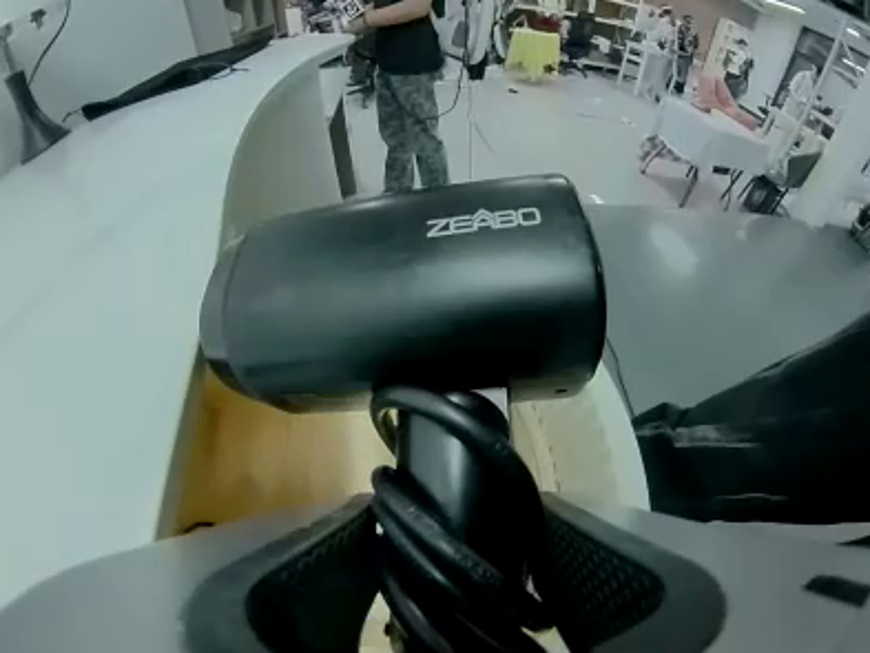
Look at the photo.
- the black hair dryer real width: 62 millimetres
